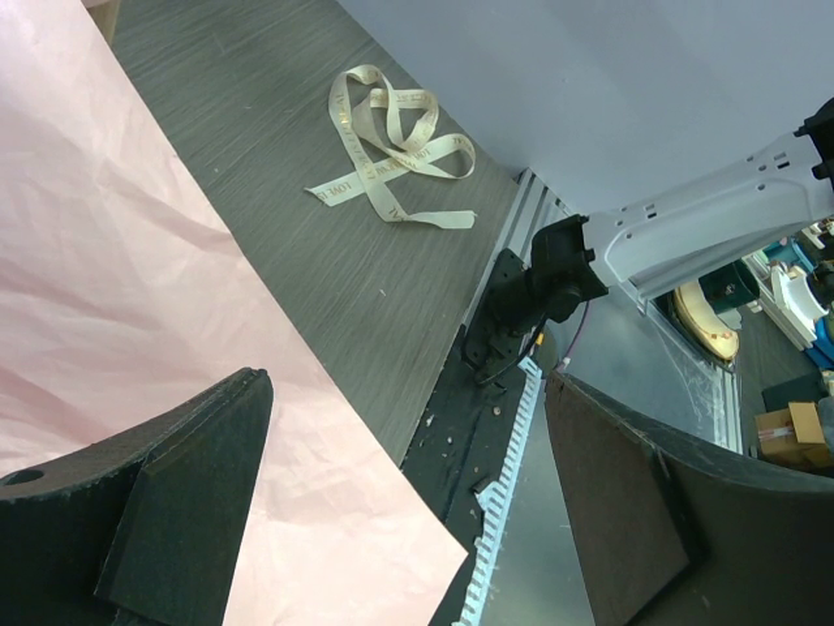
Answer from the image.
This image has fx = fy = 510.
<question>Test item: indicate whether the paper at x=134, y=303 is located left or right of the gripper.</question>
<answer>left</answer>
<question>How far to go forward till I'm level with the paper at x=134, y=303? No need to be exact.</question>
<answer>11 centimeters</answer>
